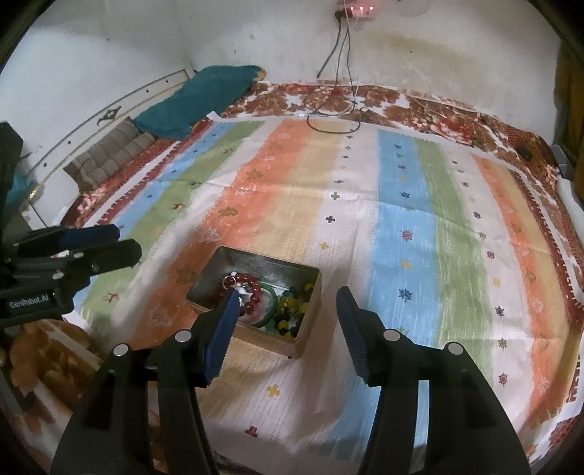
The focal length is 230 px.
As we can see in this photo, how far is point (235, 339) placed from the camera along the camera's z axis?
25.3 cm

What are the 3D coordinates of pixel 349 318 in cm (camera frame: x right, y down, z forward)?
(2.7, 3.6, 9.7)

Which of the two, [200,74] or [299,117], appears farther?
[200,74]

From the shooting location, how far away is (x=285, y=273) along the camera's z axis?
0.272 metres

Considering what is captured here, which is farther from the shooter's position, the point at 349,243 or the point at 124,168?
the point at 124,168

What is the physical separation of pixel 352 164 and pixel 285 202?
0.634 feet

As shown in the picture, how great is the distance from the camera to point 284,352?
0.229 metres

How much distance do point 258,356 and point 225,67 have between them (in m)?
1.235

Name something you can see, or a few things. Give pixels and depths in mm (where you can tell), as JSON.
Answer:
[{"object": "green bangle", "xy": [272, 292]}, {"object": "dark red bead bracelet", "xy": [252, 283]}, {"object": "small metal box", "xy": [310, 303], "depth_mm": 219}, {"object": "yellow-and-black bead string", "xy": [292, 303]}, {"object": "striped cloth", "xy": [420, 227], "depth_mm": 346}, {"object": "teal pillow", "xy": [204, 99], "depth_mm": 760}]

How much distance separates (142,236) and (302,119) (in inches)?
23.60

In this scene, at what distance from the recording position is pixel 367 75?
0.763 metres

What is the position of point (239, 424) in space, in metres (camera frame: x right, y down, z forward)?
(-0.054, 0.193, 0.171)

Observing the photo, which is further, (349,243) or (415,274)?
(349,243)

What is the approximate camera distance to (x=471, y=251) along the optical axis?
1.002 feet

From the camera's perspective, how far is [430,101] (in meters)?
0.679

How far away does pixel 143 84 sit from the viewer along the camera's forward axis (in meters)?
0.737

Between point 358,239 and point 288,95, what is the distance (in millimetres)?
793

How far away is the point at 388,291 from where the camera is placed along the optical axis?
0.923 ft
